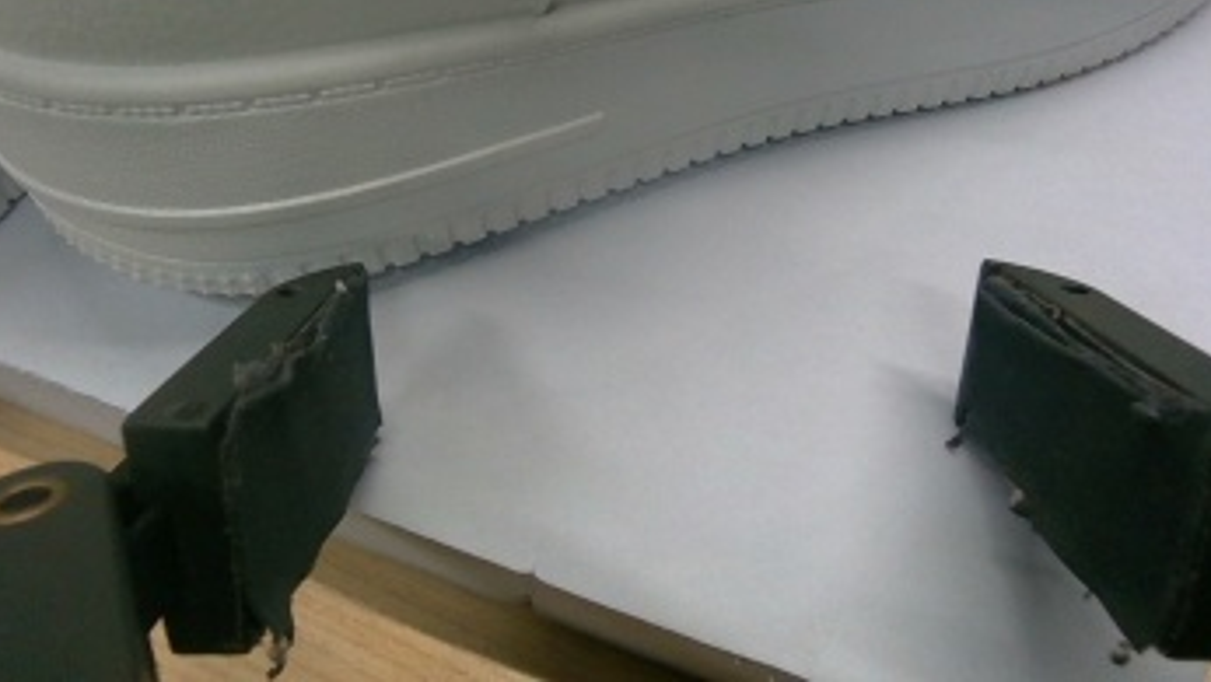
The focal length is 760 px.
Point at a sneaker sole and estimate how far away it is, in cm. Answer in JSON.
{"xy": [369, 152], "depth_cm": 9.8}
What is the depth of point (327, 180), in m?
0.099
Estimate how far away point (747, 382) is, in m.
0.110
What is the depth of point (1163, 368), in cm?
6.7
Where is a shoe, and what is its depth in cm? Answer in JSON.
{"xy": [316, 57], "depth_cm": 8.9}
